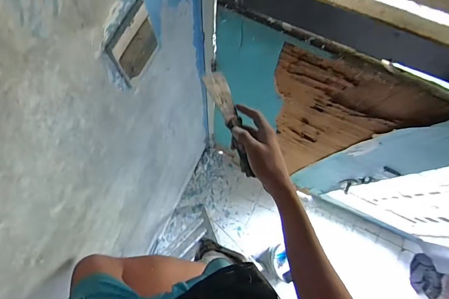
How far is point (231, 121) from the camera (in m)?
0.56
